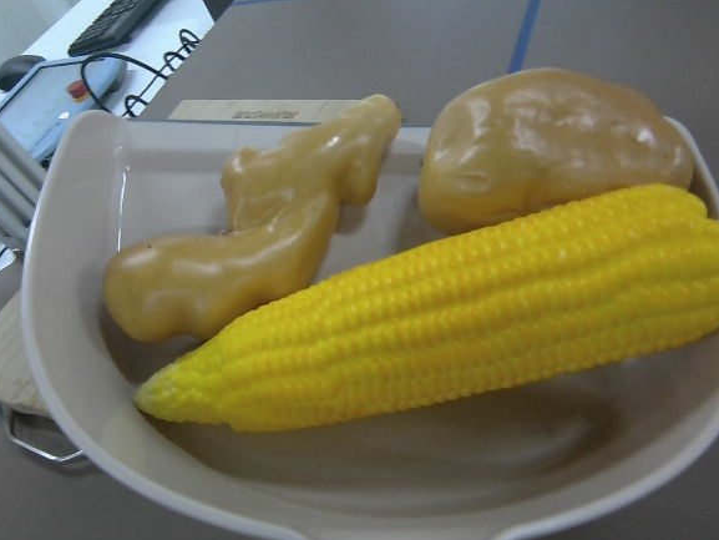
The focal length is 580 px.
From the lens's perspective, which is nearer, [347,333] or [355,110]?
[347,333]

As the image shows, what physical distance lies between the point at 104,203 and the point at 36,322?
0.07 meters

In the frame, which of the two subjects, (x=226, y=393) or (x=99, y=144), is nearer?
(x=226, y=393)

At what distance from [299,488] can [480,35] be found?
0.49 metres

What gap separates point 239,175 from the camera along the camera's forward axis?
21.9cm

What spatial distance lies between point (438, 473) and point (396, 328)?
6.6cm

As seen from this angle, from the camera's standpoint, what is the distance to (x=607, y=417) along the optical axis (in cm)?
20.0

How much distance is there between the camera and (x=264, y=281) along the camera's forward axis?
0.20m

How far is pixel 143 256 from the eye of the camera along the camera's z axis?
19.8cm

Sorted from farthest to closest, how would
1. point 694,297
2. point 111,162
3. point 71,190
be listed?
point 111,162 > point 71,190 > point 694,297

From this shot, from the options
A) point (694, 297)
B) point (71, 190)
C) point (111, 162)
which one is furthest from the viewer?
point (111, 162)

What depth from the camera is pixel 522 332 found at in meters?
0.16

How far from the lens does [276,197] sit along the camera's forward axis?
0.21m

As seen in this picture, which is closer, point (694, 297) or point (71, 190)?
point (694, 297)

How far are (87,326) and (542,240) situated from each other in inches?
6.03

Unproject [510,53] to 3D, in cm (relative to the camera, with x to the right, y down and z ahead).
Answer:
(13.6, -19.5, 52.1)

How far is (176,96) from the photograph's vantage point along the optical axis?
64.7 cm

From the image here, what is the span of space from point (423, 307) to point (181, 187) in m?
0.14

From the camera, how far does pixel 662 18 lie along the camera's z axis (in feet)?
1.61

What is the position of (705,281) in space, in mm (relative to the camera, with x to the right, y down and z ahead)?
(92, 3, 155)

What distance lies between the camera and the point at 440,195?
189mm

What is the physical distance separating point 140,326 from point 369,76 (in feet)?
1.42

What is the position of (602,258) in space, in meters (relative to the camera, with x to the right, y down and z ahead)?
(0.064, -0.003, 0.152)
